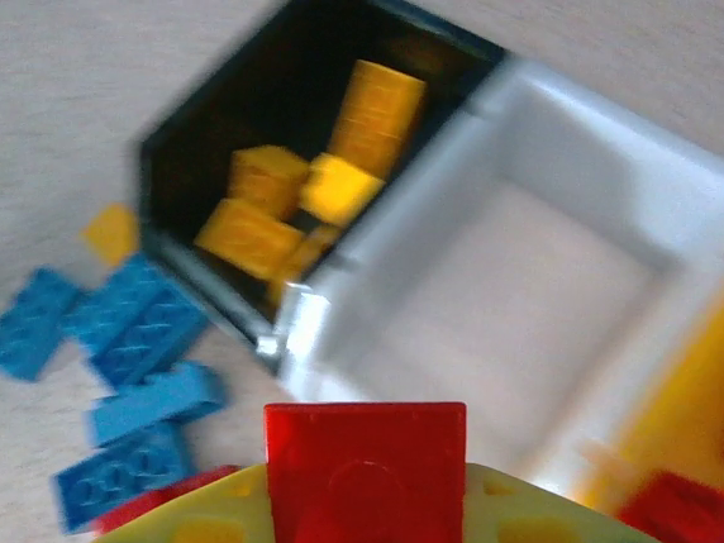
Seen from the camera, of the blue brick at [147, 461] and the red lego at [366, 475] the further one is the blue brick.
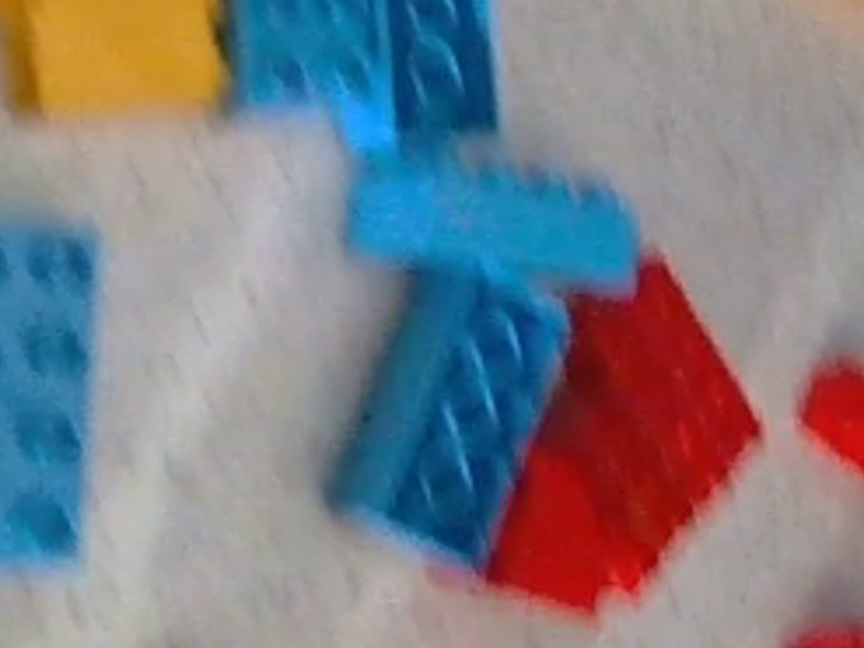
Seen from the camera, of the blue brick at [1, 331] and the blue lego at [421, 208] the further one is the blue lego.
